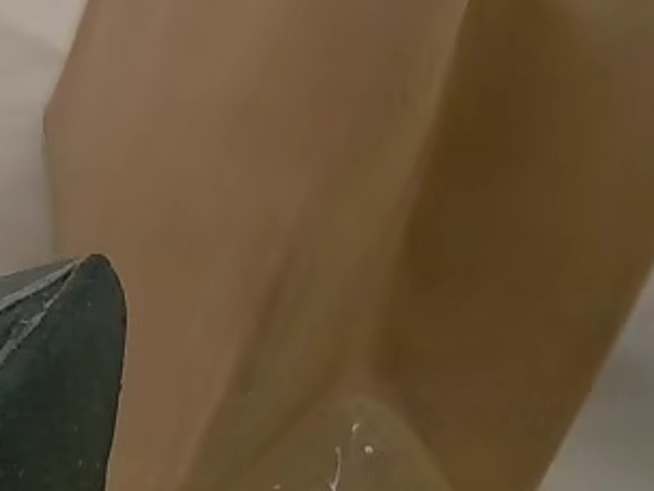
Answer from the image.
front-most of the spot at pixel (44, 143), the spot at pixel (222, 358) ... the spot at pixel (222, 358)
the spot at pixel (35, 399) depth ... 2.7 inches
depth to the spot at pixel (222, 433) ... 6.0 inches
